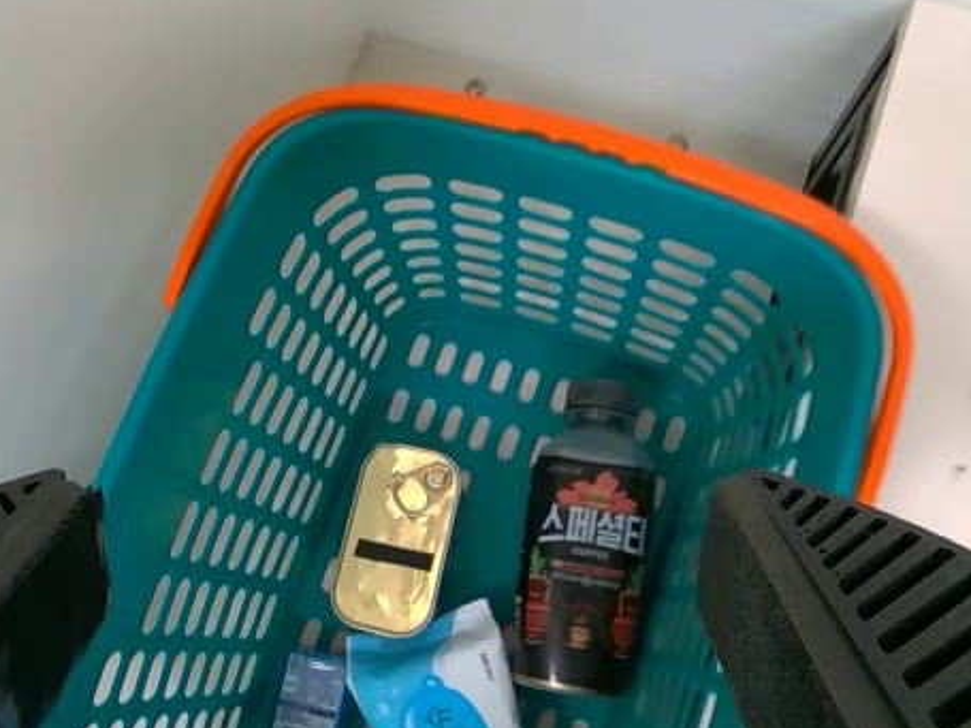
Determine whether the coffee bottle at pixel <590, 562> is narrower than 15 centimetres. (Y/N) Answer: Y
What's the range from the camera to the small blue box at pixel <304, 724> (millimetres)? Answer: 453 millimetres
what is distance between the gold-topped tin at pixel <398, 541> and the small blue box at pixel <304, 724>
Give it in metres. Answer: 0.114 metres
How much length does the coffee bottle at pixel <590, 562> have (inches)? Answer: 6.4 inches
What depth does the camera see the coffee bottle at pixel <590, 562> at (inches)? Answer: 16.5 inches
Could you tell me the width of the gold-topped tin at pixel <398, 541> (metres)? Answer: 0.057 metres
